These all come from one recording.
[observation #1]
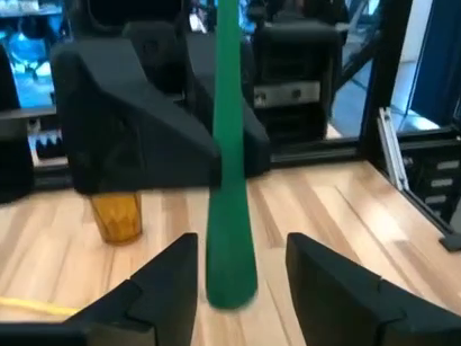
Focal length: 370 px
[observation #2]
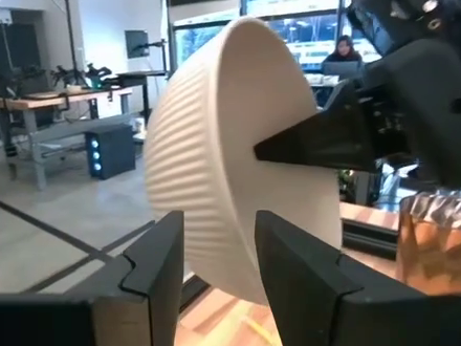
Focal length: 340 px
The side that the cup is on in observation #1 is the left.
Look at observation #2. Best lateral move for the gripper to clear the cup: left.
